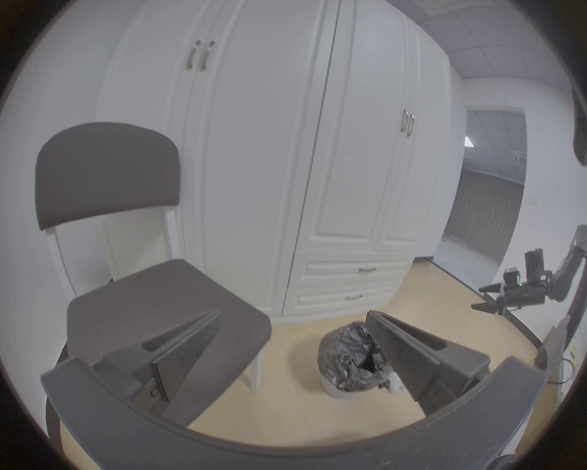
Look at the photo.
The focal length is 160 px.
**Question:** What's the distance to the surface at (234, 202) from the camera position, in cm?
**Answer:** 47.3 cm.

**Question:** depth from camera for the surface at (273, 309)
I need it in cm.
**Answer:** 69.7 cm.

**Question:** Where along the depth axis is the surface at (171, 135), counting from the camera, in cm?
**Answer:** 34.0 cm.

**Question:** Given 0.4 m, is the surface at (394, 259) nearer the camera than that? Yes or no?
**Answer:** No.

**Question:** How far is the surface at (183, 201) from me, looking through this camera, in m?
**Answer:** 0.427 m.

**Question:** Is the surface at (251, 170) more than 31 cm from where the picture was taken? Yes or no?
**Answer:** Yes.

